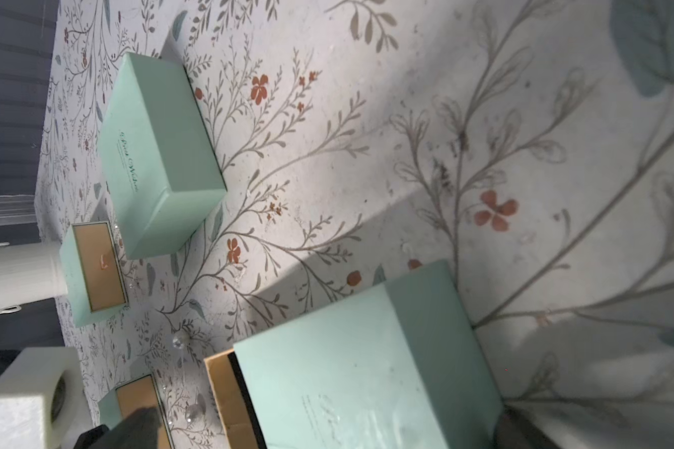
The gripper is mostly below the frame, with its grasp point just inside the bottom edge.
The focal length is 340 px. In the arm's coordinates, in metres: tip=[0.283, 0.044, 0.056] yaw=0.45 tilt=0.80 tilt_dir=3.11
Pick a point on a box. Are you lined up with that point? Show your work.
Box: pixel (374, 393)
Going straight down, the gripper lands at: (350, 413)
Gap right in the picture ~ 0.009 m
Gap up in the picture ~ 0.010 m
Picture right, in the arm's axes = (cos(yaw), sin(yaw)) = (cos(0.45), sin(0.45)) = (0.900, 0.435)
Picture up, in the arm's axes = (-sin(yaw), cos(yaw)) = (-0.435, 0.900)
Move = gap right * picture right + gap up * picture up = 0.009 * (0.900, 0.435) + 0.010 * (-0.435, 0.900) = (0.004, 0.013) m
Goal = tip + move = (0.283, 0.044) + (0.004, 0.013) = (0.287, 0.057) m
Length of the move = sqrt(0.004**2 + 0.013**2) = 0.014 m
Lined up (within 0.02 m)? 0.014 < 0.02, so yes
